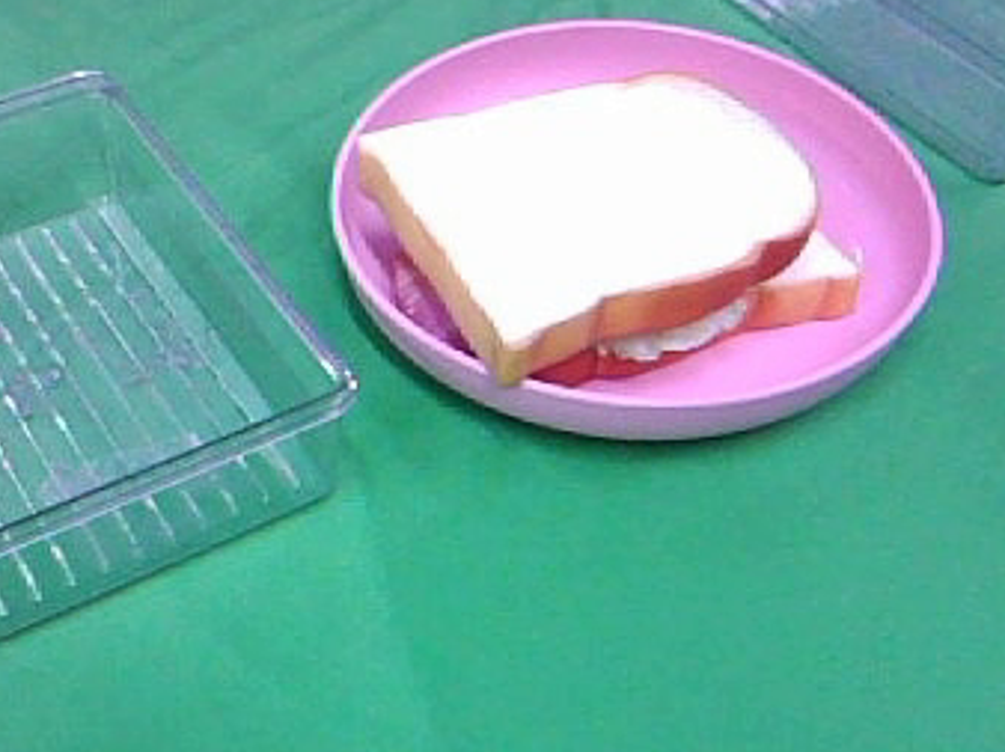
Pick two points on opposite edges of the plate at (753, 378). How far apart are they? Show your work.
True size ≈ 20.7 cm
Edges: (334, 230), (941, 230)
Size in the image = 941 - 334 = 607 px
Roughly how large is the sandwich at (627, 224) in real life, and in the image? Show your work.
True size ≈ 13.7 cm
Edges: (421, 271), (815, 182)
Size in the image = √((815 - 421)² + (271 - 182)²) = 404 px
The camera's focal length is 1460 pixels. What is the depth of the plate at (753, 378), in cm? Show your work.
Distance from the camera = focal length · true size / size in the image = 1460 · 20.7 / 607 = 49.8 cm
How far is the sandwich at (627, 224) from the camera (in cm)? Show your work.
Distance from the camera = focal length · true size / size in the image = 1460 · 13.7 / 404 = 49.5 cm
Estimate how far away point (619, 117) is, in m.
0.52
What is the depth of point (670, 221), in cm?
48.4
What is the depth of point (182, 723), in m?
0.41
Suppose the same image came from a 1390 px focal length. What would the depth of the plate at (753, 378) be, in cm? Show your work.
Distance from the camera = focal length · true size / size in the image = 1390 · 20.7 / 607 = 47.4 cm
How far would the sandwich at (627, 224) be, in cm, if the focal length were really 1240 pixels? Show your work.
Distance from the camera = focal length · true size / size in the image = 1240 · 13.7 / 404 = 42.0 cm
